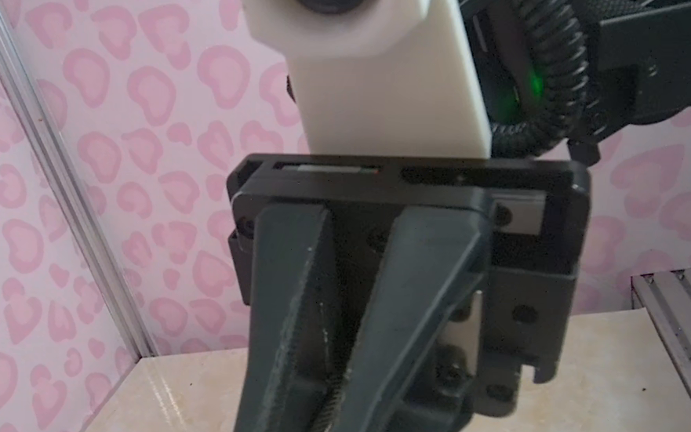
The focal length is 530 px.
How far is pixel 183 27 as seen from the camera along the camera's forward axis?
26.88 inches

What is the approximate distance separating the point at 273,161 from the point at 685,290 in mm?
632

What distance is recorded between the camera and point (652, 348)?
57.7 cm

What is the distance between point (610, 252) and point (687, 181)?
10.0 cm

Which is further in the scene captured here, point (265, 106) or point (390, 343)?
point (265, 106)

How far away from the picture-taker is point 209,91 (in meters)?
0.706

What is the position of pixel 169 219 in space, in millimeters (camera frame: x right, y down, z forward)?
(-272, 5, 780)

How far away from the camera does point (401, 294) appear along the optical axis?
0.398ft

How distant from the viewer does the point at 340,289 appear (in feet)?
0.511

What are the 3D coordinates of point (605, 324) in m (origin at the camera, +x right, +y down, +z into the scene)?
(0.284, 0.118, 0.629)

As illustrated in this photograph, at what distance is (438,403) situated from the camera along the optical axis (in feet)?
0.476

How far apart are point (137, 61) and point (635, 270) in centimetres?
67.5

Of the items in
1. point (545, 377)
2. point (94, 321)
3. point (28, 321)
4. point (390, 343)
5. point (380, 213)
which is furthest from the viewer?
point (94, 321)

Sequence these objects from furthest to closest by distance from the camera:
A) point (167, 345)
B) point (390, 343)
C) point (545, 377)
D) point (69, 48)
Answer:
point (167, 345)
point (69, 48)
point (545, 377)
point (390, 343)

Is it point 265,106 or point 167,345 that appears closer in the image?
point 265,106

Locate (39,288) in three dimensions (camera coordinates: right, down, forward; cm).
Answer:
(-43.8, 9.4, 69.1)

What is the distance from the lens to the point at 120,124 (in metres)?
0.738

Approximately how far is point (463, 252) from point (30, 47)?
2.581 feet

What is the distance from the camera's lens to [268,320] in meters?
0.124

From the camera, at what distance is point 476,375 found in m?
0.150

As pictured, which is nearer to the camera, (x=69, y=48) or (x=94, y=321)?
(x=69, y=48)

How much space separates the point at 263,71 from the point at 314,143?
1.809ft

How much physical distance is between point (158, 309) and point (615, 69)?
77.8 centimetres
